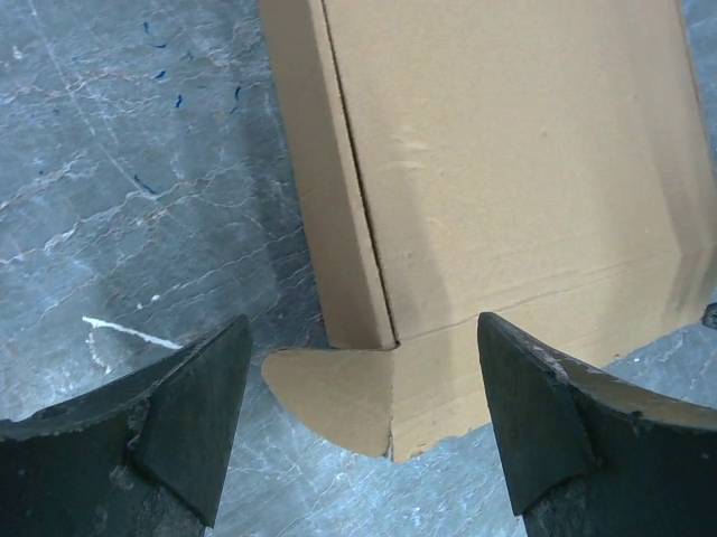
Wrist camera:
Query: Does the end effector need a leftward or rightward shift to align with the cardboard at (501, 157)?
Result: right
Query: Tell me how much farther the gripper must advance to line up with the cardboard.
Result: roughly 8.5 cm
